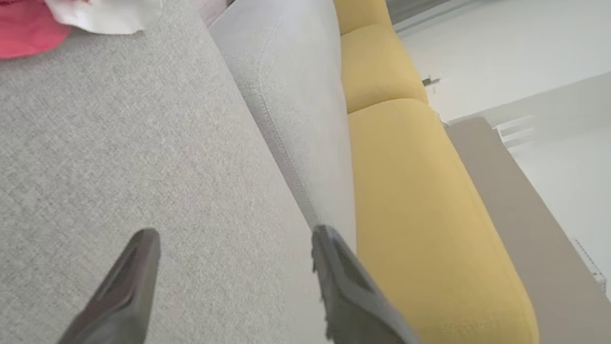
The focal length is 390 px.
Point (570, 262) is at a depth of 121.5 centimetres.
Measured from the camera, point (80, 43) is 18.6 centimetres away.
Seen from the camera, of point (270, 147) and point (350, 62) the further one is point (350, 62).
